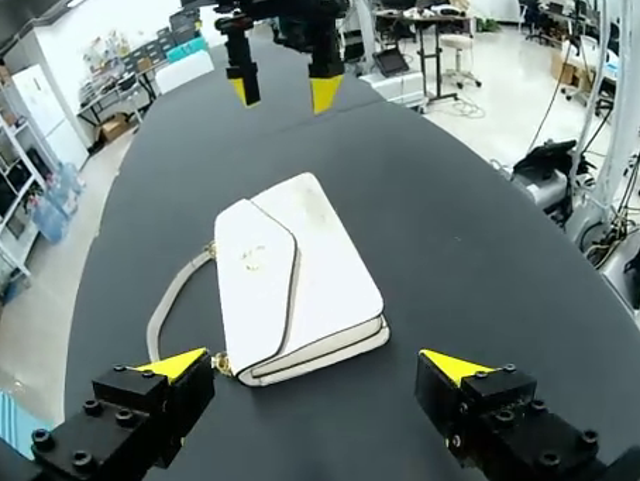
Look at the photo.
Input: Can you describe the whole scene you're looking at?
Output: A white handbag with a strap lies on a dark grey table, with black grippers with yellow tips around it. Behind the table is a bright, cluttered room with shelves, desks, cables and equipment on a pale floor.
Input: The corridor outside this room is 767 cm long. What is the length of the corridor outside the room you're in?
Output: The corridor outside is 767 cm long.
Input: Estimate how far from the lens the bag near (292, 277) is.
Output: 0.25 metres.
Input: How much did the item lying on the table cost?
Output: I can't tell its price from the photo.
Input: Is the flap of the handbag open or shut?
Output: The handbag's flap is shut.
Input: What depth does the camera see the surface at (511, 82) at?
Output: 2.39 metres.
